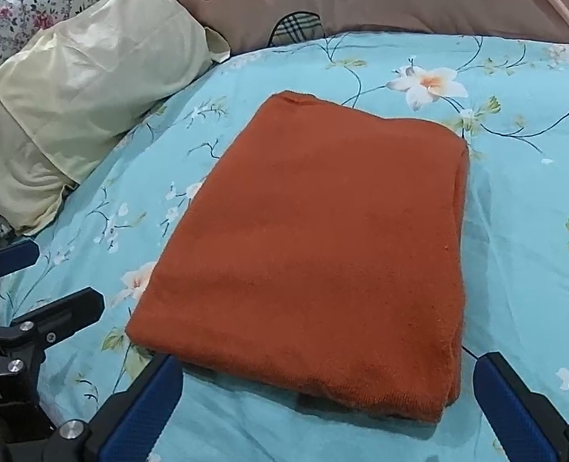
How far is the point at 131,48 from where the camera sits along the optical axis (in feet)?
1.89

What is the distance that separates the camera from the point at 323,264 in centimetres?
22.7

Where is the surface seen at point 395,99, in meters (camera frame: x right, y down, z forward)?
(0.137, -0.170, 0.414)

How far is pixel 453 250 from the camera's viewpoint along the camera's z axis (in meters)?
0.19

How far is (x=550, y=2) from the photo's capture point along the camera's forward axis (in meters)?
0.33

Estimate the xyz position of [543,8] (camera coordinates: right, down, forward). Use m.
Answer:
(0.373, -0.350, 0.347)

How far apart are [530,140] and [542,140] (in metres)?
0.01

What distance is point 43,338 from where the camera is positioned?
5.08 inches

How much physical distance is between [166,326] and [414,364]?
17.2 cm

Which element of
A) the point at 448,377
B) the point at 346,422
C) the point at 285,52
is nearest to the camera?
the point at 448,377

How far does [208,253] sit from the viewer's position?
0.27 meters

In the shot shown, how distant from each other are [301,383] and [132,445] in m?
0.12

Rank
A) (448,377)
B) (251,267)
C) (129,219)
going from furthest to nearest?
1. (129,219)
2. (251,267)
3. (448,377)

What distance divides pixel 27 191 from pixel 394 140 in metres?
0.58

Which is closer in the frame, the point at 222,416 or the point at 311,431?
the point at 311,431

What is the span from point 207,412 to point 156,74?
65.1cm

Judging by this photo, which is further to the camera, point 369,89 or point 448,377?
point 369,89

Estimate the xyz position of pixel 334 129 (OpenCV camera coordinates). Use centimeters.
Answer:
(4.8, -10.2, 34.0)

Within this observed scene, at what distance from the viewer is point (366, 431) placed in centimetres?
16.2

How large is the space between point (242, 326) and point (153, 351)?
0.311 ft

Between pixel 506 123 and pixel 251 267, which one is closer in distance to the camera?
pixel 251 267

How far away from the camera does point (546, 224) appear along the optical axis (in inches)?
8.43

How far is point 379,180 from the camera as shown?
26.7cm
